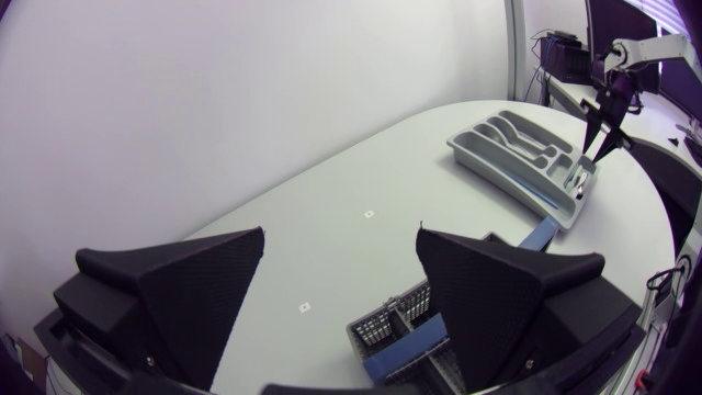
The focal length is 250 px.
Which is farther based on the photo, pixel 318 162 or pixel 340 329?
pixel 318 162

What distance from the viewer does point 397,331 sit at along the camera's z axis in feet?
0.880

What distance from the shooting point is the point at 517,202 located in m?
0.426

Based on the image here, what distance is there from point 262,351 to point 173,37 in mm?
650

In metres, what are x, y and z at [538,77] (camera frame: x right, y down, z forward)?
(1.147, -0.591, 1.016)

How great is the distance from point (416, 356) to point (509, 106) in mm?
907

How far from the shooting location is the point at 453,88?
895 mm

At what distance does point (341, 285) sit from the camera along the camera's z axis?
40.3 centimetres

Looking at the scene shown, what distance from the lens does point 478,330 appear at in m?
0.057

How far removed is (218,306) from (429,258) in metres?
0.078

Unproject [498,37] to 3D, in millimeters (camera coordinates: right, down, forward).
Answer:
(780, -697, 900)

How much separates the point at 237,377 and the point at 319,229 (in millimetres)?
346

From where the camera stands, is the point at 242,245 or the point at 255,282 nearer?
the point at 242,245

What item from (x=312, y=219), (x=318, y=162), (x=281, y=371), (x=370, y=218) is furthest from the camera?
(x=318, y=162)

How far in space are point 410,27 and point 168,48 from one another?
70.4cm

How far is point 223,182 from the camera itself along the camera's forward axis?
616 millimetres

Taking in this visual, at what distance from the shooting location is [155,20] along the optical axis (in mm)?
346

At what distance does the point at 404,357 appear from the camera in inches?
4.93

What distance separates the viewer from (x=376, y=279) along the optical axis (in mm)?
396

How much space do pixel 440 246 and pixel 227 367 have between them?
43.7 centimetres

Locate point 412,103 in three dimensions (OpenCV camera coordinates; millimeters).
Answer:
(256, -266, 826)

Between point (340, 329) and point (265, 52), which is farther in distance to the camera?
point (265, 52)

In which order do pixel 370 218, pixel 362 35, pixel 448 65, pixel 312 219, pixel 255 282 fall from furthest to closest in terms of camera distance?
pixel 448 65, pixel 362 35, pixel 312 219, pixel 370 218, pixel 255 282
